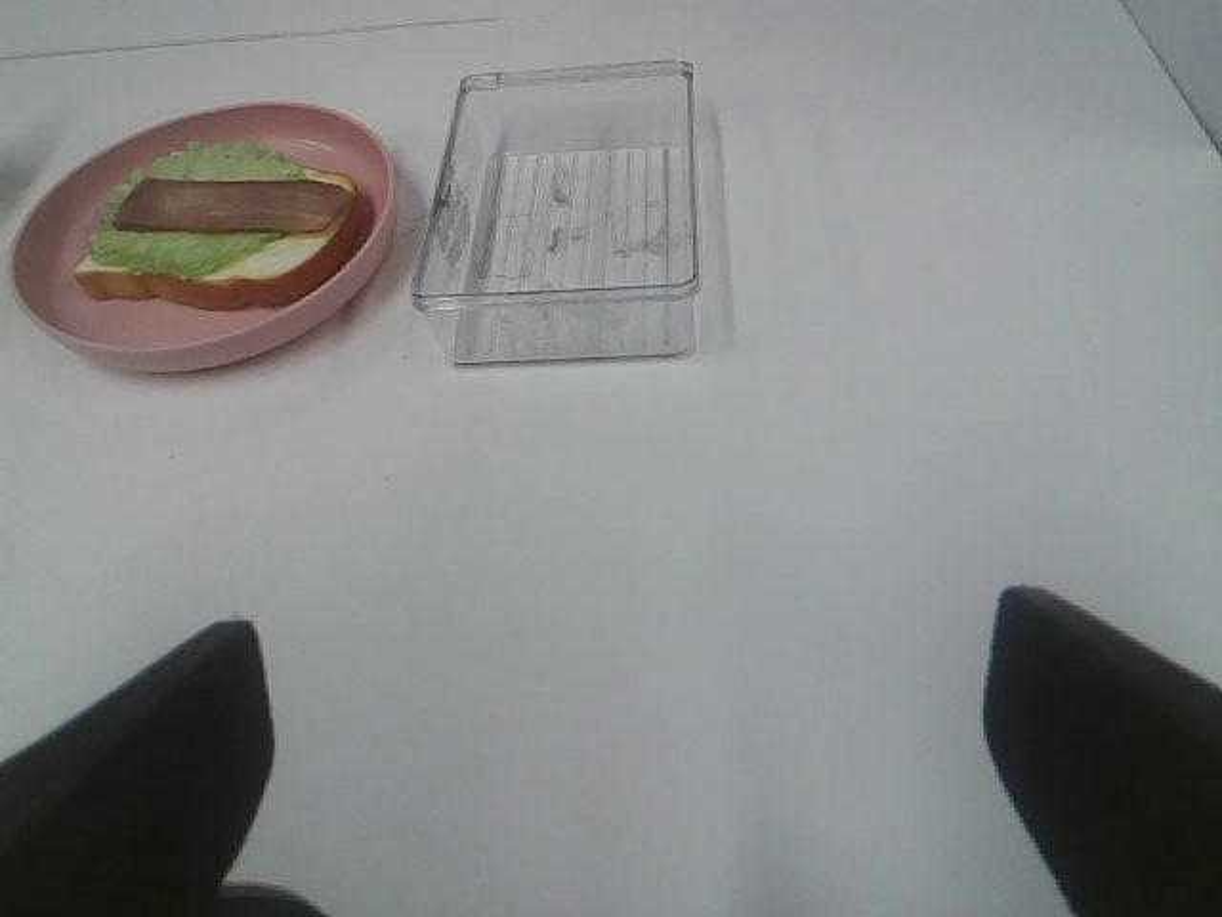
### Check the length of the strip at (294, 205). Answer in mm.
Maybe 122 mm.

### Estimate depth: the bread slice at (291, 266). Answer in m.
Estimated at 0.487 m.

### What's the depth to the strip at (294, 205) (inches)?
Close to 20.1 in.

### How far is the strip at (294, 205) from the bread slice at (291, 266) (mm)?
About 43 mm, straight-line.

